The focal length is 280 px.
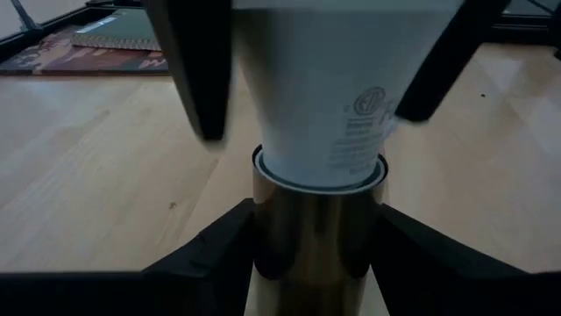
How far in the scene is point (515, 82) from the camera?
31.8cm

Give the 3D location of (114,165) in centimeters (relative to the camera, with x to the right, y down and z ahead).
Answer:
(-13.1, 0.4, 21.9)

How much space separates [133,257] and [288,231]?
12.8 centimetres

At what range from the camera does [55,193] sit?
0.198m

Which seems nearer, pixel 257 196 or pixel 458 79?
pixel 257 196

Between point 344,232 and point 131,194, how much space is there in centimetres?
17.3

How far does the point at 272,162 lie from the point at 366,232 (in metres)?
0.034

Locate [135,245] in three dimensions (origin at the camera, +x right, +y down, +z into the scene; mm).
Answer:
(-88, 51, 168)

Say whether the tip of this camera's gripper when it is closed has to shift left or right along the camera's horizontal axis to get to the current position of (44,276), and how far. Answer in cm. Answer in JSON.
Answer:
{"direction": "left", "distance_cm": 4.0}

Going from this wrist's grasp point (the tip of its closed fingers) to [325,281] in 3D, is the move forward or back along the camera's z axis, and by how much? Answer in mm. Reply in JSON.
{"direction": "back", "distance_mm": 26}

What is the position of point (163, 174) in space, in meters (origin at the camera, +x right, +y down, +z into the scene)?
(-0.090, 0.011, 0.212)

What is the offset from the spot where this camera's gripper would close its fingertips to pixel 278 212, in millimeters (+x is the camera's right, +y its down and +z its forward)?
(-11, -5, -33)

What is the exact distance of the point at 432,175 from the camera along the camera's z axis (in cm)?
21.1

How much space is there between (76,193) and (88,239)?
0.045 metres

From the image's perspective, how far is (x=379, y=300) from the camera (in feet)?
0.475

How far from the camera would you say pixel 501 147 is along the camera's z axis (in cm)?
23.5

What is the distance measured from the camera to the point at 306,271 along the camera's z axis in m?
0.082

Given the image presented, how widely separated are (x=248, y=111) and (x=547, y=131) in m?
0.271

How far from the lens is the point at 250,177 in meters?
0.209

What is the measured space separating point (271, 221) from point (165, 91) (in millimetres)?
270

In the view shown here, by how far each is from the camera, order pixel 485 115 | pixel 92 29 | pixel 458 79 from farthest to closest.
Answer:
1. pixel 92 29
2. pixel 458 79
3. pixel 485 115

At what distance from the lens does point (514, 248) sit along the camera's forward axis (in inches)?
6.55

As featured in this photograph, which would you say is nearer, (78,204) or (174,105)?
(78,204)

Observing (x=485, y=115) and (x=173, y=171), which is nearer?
(x=173, y=171)

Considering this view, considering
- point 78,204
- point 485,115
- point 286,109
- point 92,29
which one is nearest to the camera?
point 286,109

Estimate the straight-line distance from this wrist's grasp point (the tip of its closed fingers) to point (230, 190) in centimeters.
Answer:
10.2

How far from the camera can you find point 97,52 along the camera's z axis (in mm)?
363
